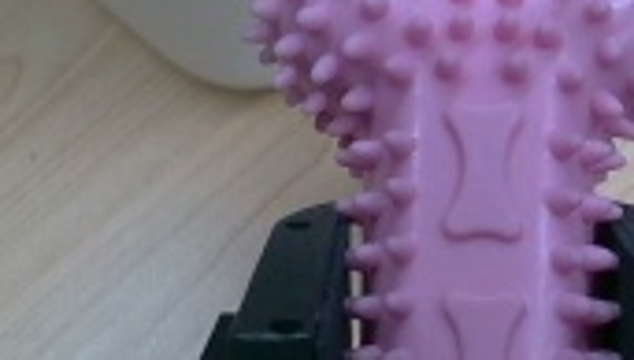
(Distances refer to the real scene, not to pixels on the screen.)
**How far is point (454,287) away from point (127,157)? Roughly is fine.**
I'd say 184 mm.

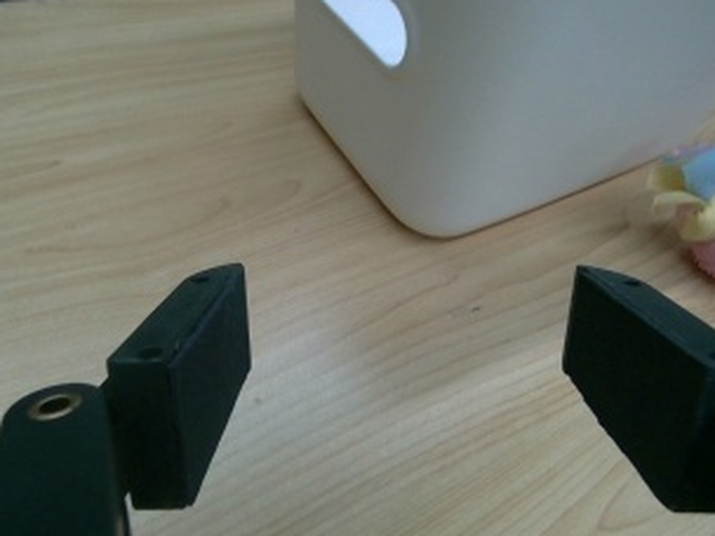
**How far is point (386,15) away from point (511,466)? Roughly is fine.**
I'd say 294 mm.

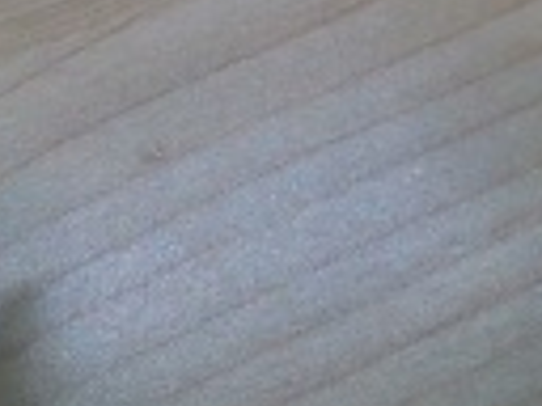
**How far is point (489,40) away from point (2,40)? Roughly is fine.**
I'd say 66 mm.

